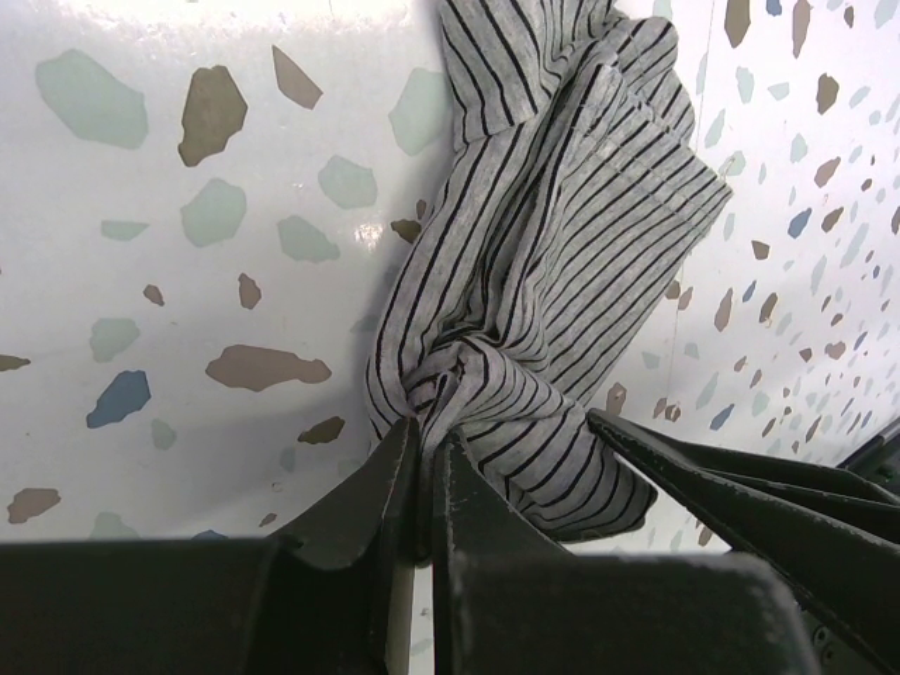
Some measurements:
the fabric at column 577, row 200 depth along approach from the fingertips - 6 centimeters
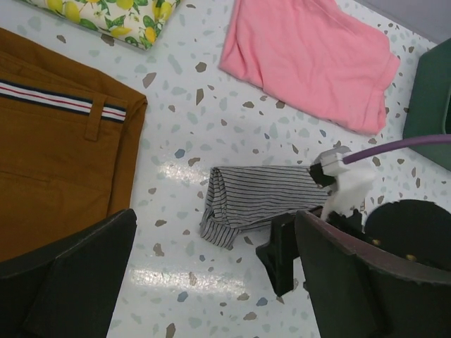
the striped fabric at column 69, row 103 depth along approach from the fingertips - 18 centimeters
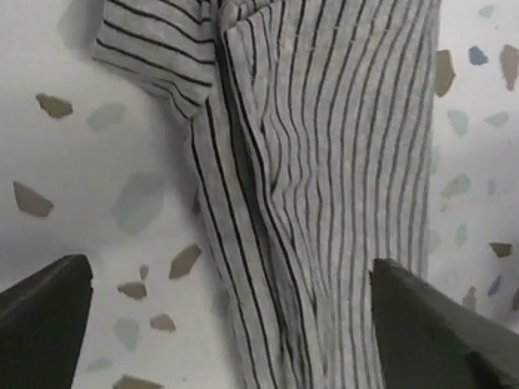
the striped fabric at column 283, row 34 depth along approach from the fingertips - 7 centimeters
